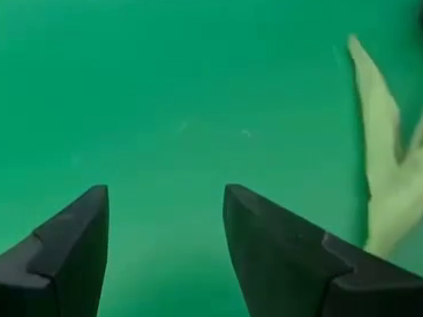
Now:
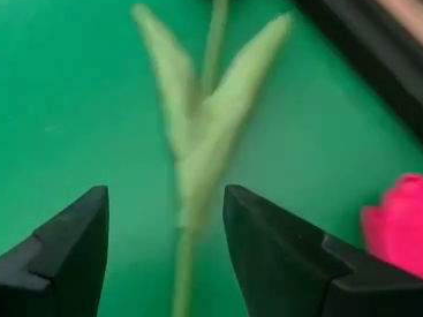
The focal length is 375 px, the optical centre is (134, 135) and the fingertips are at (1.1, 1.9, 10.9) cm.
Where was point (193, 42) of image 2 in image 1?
[409, 93]
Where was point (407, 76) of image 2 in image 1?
out of view
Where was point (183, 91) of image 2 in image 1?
[394, 136]
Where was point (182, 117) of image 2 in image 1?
[390, 159]
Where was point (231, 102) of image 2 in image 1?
out of view
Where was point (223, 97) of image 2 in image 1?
out of view
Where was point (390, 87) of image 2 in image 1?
out of view
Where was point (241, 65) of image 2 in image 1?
out of view
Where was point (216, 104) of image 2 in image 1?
out of view
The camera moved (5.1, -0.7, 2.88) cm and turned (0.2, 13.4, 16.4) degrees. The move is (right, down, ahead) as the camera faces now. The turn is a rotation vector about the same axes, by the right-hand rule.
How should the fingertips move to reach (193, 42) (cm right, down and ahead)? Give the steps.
Match in image 1: (409, 93)
Lens distortion: small
Without the rotation = (409, 93) rotated by (-0.2, -13.4, -16.4) degrees = (274, 44)
Disparity in x = 274 - 193 = 81 px
Pixels from centre = 274 - 134 = 140 px
Depth = (focal length × move right - pixels from centre × move ahead) / disparity = (375 × 5.1 - 140 × 2.88) / 81 = (1912.5 - 403.2) / 81 = 1509.3 / 81 = 18.6 cm
Right of the camera = (x - centre x) × depth / focal length = (193 - 134) × 18.6 / 375 = 2.9 cm
Down from the camera = (y - centre y) × depth / focal length = (42 - 135) × 18.6 / 375 = -4.6 cm
From the fingertips = (right, down, depth) - fingertips = (2.9, -4.6, 18.6) - (1.1, 1.9, 10.9) = (1.8, -6.5, 7.7) cm
Between the fingers? no
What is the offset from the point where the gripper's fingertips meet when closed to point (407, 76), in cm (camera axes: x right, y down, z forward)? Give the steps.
Match in image 1: out of view, so can't triangulate
Estimated depth ≈ 14.9 cm
Right of the camera ≈ 11.0 cm
Down from the camera ≈ -2.4 cm
From the fingertips = (right, down, depth) - fingertips = (11.0, -2.4, 14.9) - (1.1, 1.9, 10.9) = (9.9, -4.3, 4.0) cm
Between the fingers? no
